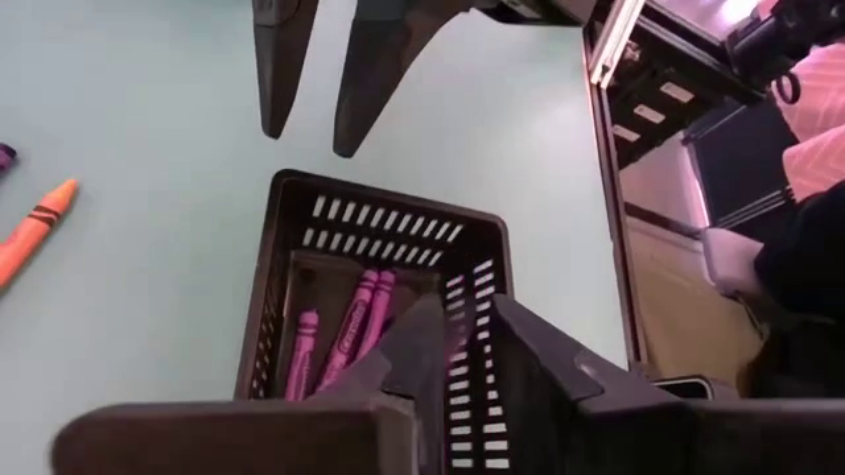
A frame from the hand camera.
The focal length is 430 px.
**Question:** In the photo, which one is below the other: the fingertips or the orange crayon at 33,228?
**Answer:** The fingertips appear below the orange crayon at 33,228 in the photo.

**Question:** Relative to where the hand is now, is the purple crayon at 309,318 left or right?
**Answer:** That's left.

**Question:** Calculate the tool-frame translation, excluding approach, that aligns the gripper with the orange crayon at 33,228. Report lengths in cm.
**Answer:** About 17 centimeters to the left and 0 centimeters up.

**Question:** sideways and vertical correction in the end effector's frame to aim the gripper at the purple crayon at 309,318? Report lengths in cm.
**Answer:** To center the purple crayon at 309,318 on the tool axis, the gripper moves 7 centimeters to the left and 5 centimeters down.

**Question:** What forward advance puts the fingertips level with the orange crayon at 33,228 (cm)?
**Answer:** Estimated 6 centimeters.

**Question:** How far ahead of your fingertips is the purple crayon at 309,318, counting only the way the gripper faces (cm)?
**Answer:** Roughly 8 centimeters ahead of the tips.

